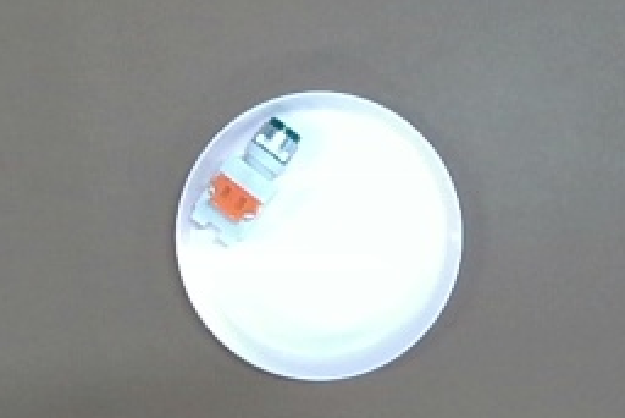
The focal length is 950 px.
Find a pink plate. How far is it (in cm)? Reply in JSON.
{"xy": [343, 284], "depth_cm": 62.7}
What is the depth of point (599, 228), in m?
0.623
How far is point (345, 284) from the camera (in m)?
0.627
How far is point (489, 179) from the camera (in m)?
0.620
